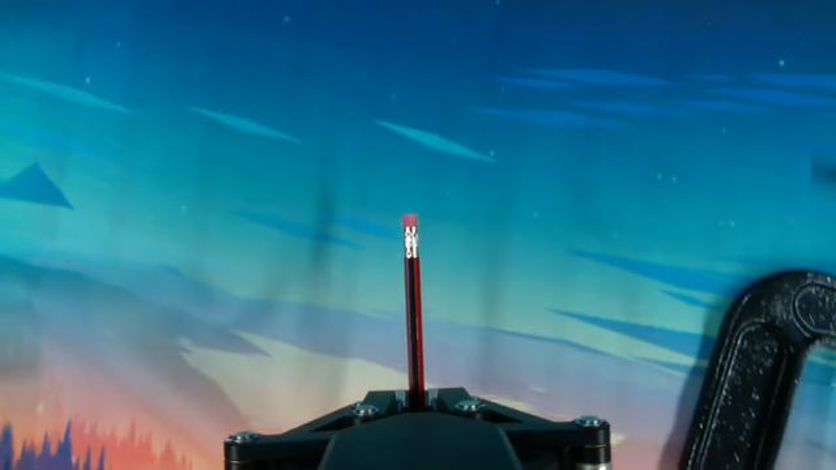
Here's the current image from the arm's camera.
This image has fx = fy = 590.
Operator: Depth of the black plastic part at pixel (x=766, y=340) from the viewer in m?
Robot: 0.330 m.
